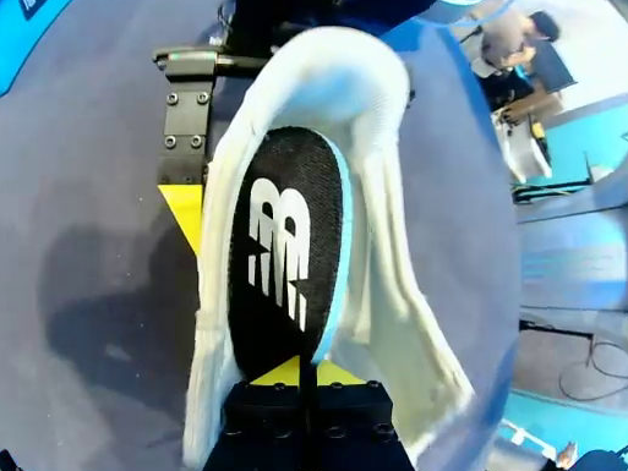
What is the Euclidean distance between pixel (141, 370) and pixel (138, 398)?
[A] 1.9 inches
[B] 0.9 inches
B
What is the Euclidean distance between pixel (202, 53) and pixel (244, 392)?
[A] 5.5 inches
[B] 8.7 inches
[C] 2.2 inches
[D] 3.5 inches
A
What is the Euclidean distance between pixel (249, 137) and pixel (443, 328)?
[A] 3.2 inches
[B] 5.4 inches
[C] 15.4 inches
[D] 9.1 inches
D
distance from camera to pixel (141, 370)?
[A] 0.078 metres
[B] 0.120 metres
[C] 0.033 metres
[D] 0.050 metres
B
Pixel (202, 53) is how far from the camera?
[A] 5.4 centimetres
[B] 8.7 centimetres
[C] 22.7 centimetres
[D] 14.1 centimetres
B
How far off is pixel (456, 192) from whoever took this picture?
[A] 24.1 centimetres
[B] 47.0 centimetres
A
